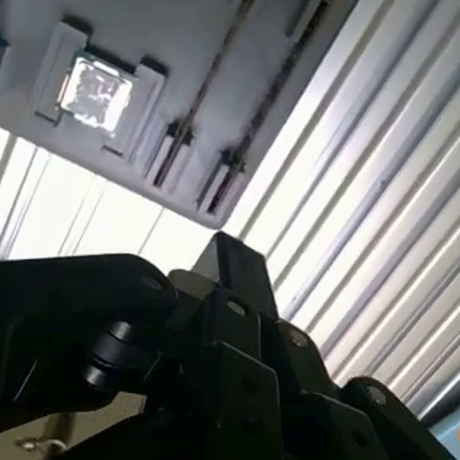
required jaw opening for the processor chip at (96, 90) = 37 mm
